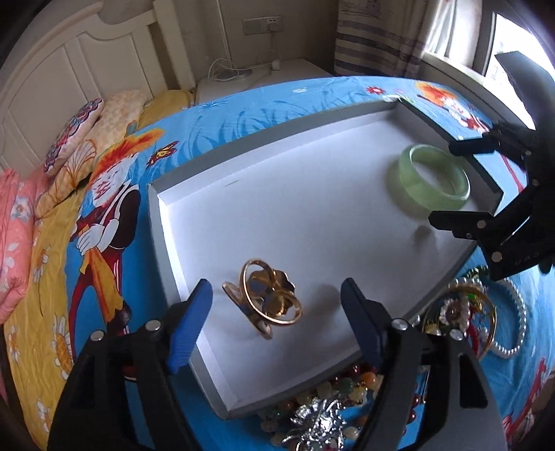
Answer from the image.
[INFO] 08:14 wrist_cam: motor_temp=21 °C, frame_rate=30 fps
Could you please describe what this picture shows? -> A gripper's dark fingers reach toward a gold-coloured piece of jewellery in a shallow white box with a grey rim, set on a colourful blue cloth with more jewellery beside it and a bedroom behind.
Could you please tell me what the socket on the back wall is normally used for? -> It is normally used to supply electricity to plugged-in devices.
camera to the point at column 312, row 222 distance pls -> As far as I can tell, the point at column 312, row 222 is 15.3 cm from the camera.
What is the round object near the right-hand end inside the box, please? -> It is a pale green bangle.
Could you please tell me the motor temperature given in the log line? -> 21 °C
